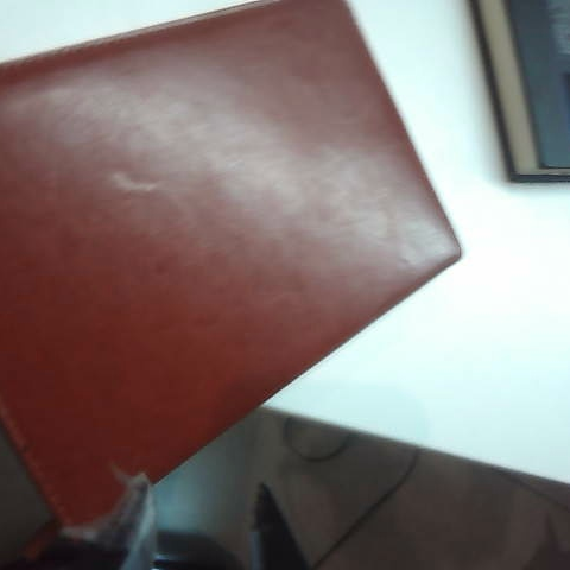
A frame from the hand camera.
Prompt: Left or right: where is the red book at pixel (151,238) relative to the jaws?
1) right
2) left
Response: 2

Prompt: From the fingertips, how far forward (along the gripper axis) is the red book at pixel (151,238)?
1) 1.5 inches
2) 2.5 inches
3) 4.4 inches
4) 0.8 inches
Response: 3

